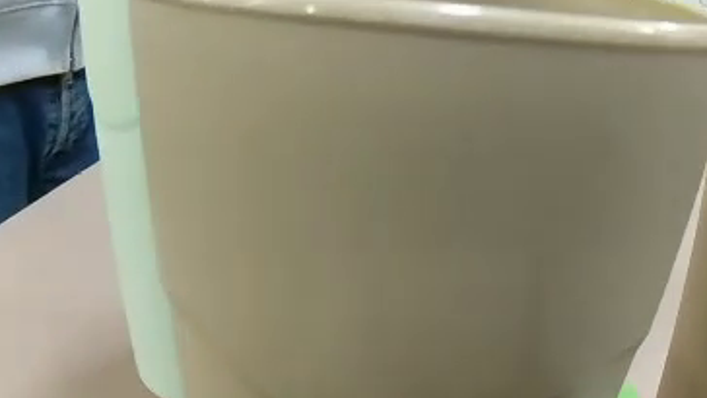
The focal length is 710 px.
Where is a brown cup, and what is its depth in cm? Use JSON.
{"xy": [422, 268], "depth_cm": 6.3}
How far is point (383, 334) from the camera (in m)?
0.07
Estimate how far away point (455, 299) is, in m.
0.07
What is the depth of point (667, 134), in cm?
6.1
